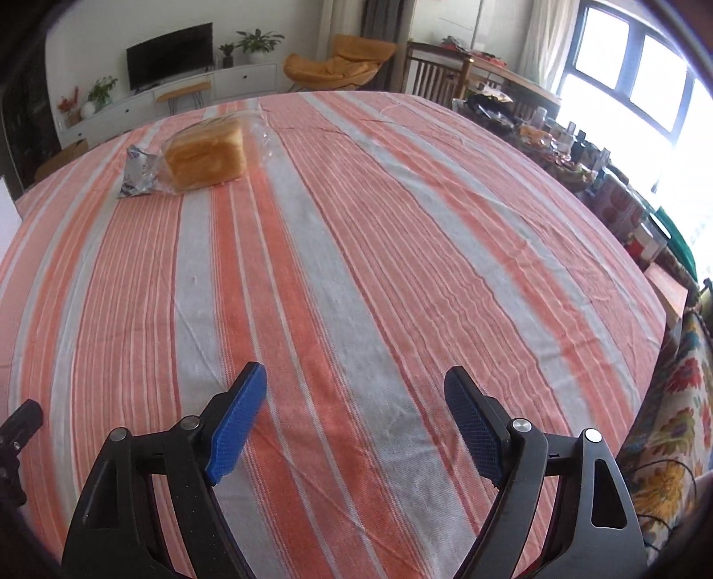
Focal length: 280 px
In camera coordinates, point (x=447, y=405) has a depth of 10.8 centimetres.
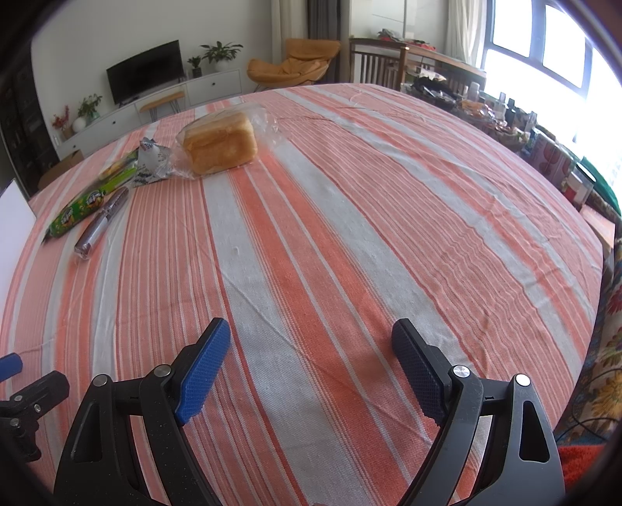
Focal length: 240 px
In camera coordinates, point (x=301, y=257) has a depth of 15.0 centimetres.
